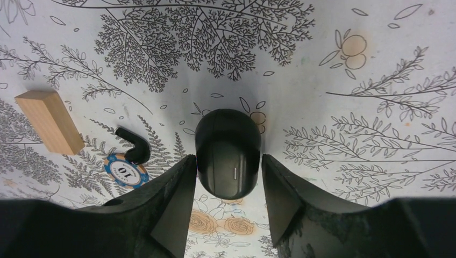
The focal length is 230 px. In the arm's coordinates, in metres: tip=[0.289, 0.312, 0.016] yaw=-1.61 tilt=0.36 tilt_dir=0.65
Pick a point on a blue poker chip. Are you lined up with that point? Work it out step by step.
Blue poker chip: at (128, 174)
Spot straight below the gripper: (228, 160)
Gap right in the picture ≈ -0.091 m
Gap up in the picture ≈ -0.042 m
Picture right, in the arm's axes = (cos(yaw), sin(yaw)) = (cos(-1.61), sin(-1.61)) = (-0.039, -0.999)
Picture up, in the arm's axes = (-sin(yaw), cos(yaw)) = (0.999, -0.039)
Move = gap right × picture right + gap up × picture up = -0.091 × (-0.039, -0.999) + (-0.042) × (0.999, -0.039) = (-0.038, 0.093) m
Goal = tip + move = (0.289, 0.312) + (-0.038, 0.093) = (0.251, 0.405) m
Distance to move = √((-0.038)² + 0.093²) = 0.100 m
Lined up (within 0.02 m)? 0.100 ≥ 0.02, so no
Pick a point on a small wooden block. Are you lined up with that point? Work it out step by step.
Small wooden block: at (42, 105)
Spot straight below the gripper: (228, 160)
Gap right in the picture ≈ -0.130 m
Gap up in the picture ≈ 0.027 m
Picture right, in the arm's axes = (cos(yaw), sin(yaw)) = (cos(-1.61), sin(-1.61)) = (-0.039, -0.999)
Picture up, in the arm's axes = (-sin(yaw), cos(yaw)) = (0.999, -0.039)
Move = gap right × picture right + gap up × picture up = -0.130 × (-0.039, -0.999) + 0.027 × (0.999, -0.039) = (0.032, 0.129) m
Goal = tip + move = (0.289, 0.312) + (0.032, 0.129) = (0.321, 0.441) m
Distance to move = √(0.032² + 0.129²) = 0.133 m
Lined up (within 0.02 m)? 0.133 ≥ 0.02, so no
